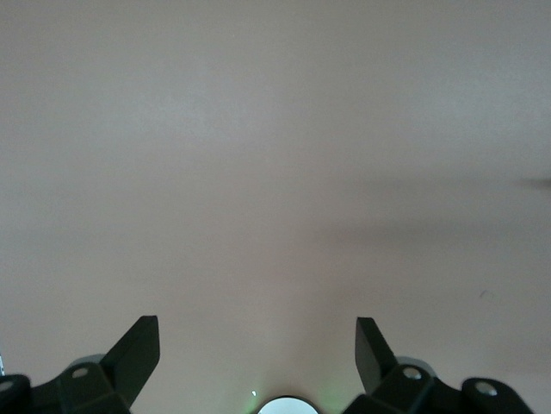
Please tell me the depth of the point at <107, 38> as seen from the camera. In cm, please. Around 57.8cm
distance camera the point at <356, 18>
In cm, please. Around 55.6cm
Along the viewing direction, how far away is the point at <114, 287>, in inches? Around 26.7in
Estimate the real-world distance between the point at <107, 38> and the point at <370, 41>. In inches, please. Around 18.0in
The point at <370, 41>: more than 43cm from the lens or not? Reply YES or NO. YES
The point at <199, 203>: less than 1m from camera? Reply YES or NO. YES
